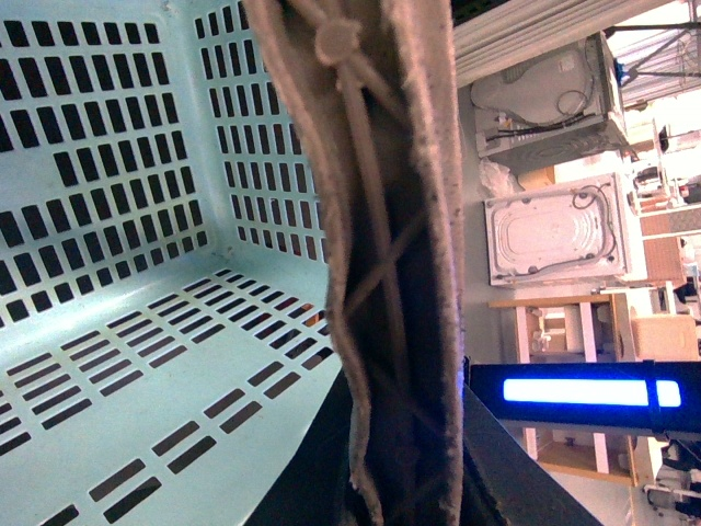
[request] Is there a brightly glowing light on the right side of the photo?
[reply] Yes, a bright blue-white light bar is glowing on the right side.
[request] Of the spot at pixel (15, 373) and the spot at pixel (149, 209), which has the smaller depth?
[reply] It looks like the spot at pixel (15, 373) is nearer.
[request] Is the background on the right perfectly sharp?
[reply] No, the background on the right looks somewhat soft and grainy.
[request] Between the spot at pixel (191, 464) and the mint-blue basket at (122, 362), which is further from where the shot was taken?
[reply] I think the mint-blue basket at (122, 362).
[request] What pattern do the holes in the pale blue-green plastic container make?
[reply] They are mostly small rectangular slots arranged in rows, forming a grid-like pattern.
